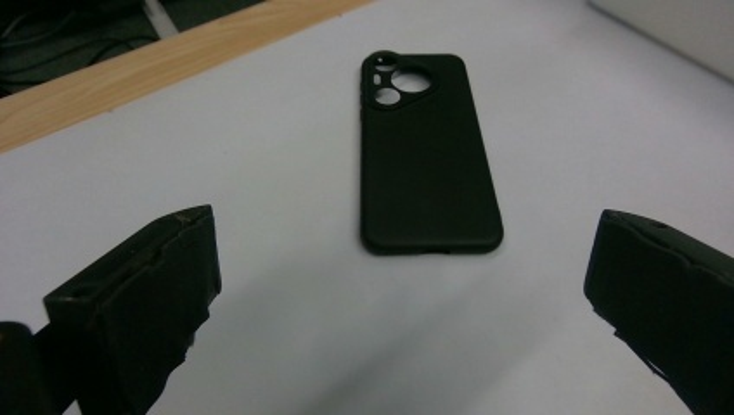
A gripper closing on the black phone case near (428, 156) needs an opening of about 7cm.
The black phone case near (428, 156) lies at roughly 22cm from the camera.
